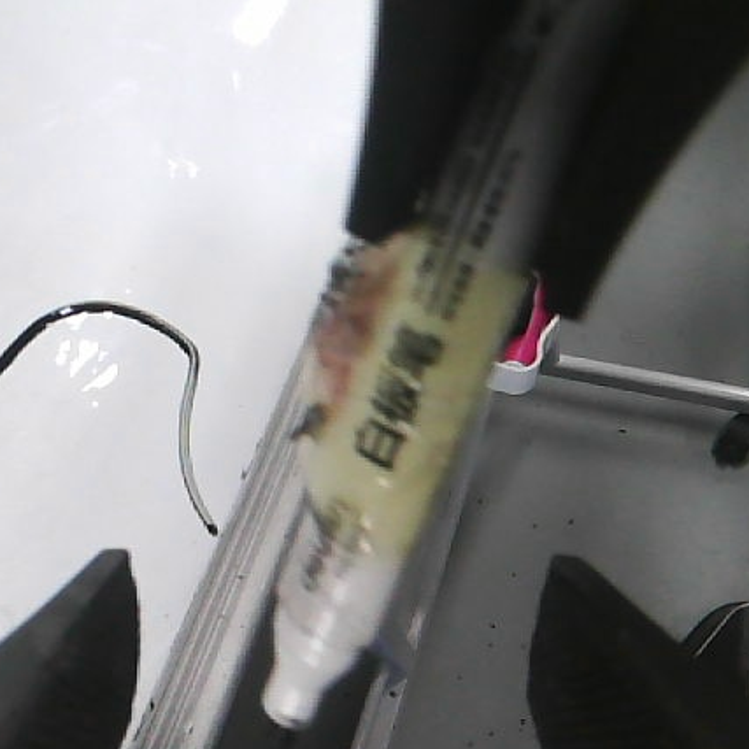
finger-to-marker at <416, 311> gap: 42 mm
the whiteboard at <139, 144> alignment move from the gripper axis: left 54 mm, up 45 mm
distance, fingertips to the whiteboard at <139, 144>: 172 mm
